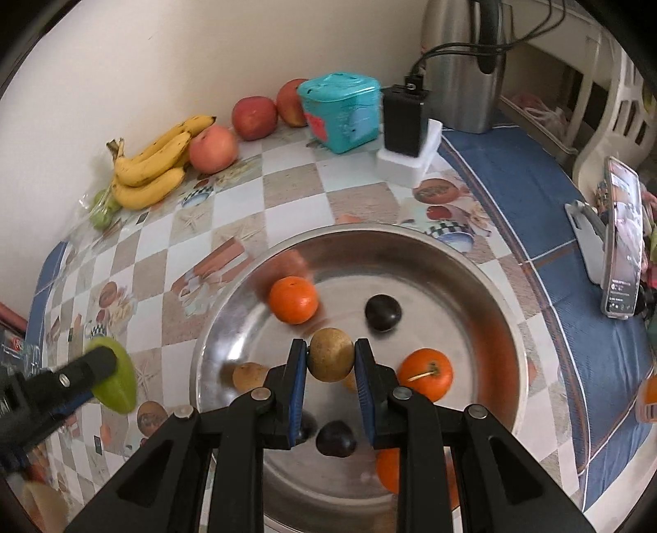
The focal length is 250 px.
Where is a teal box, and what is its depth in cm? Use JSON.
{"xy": [341, 104], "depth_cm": 21.7}
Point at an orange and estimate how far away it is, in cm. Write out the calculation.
Position in the image: (292, 300)
Edges: (270, 309), (316, 291)
Size in the image = √((316 − 270)² + (309 − 291)²) = 49 px
Actual size ≈ 3.6 cm
Depth = focal length × actual size ÷ size in the image = 250 × 3.6 ÷ 49 = 18.4 cm
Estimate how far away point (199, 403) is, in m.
0.148
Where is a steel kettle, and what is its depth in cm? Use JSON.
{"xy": [464, 85], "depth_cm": 22.8}
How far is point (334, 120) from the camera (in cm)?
23.6
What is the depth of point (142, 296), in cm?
24.1
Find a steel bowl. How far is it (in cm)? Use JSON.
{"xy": [455, 311], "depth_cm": 17.1}
